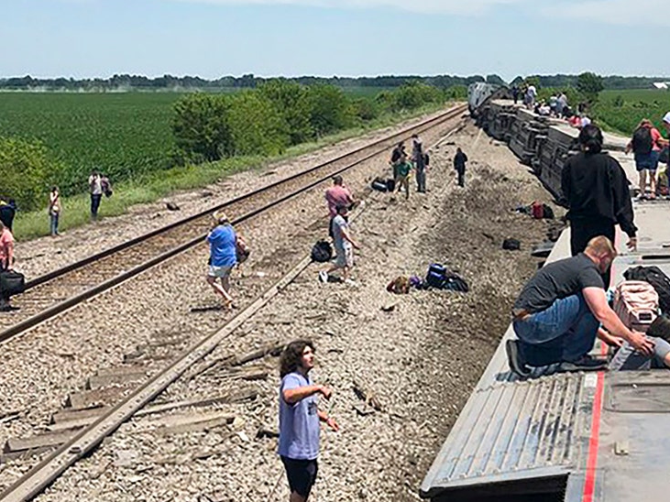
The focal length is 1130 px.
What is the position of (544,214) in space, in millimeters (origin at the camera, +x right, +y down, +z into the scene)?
(5205, -898, 27913)

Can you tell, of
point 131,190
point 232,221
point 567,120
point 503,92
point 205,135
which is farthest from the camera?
point 503,92

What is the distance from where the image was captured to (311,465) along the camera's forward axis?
806 centimetres

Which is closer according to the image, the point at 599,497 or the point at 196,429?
the point at 599,497

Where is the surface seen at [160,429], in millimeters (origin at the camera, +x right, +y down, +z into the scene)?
(-1635, 1675, 10714)

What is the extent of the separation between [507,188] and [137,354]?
2088 centimetres

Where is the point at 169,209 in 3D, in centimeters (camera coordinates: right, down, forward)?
(-411, -103, 2819)

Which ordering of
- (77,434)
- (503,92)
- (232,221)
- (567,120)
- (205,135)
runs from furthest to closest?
1. (503,92)
2. (205,135)
3. (567,120)
4. (232,221)
5. (77,434)

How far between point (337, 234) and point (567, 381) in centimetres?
1055

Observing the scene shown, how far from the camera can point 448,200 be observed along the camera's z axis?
2936cm

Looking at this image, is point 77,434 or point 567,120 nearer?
point 77,434

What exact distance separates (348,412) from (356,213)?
14618 millimetres

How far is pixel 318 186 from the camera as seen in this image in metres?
31.8

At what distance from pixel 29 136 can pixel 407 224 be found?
60.0 metres

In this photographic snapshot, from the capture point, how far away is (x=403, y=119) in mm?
79757

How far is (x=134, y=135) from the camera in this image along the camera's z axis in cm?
7682

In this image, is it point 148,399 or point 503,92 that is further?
point 503,92

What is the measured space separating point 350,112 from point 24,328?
59.2 metres

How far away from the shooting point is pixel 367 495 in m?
9.56

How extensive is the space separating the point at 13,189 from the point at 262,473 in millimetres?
19785

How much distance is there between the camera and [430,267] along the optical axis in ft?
60.8

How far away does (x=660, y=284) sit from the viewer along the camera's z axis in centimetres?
921

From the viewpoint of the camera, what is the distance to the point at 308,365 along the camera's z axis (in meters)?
7.93
